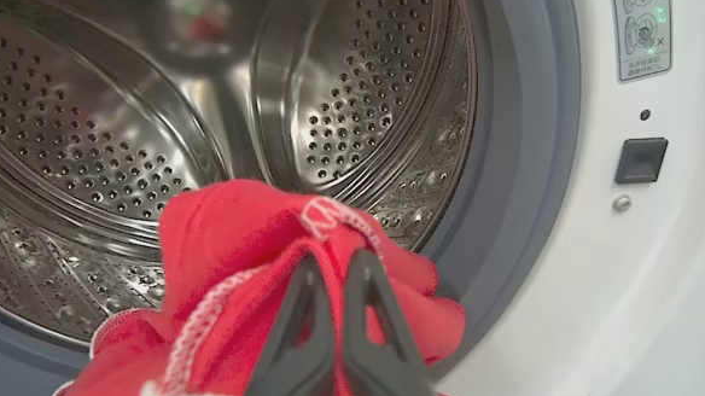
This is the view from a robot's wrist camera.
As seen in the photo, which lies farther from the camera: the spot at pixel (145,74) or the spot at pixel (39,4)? the spot at pixel (145,74)
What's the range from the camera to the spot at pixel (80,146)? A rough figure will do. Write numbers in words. twenty-one inches
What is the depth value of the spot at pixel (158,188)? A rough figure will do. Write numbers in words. twenty-three inches
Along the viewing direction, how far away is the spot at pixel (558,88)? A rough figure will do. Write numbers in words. nine inches
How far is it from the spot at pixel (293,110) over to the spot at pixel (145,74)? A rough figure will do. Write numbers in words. five inches
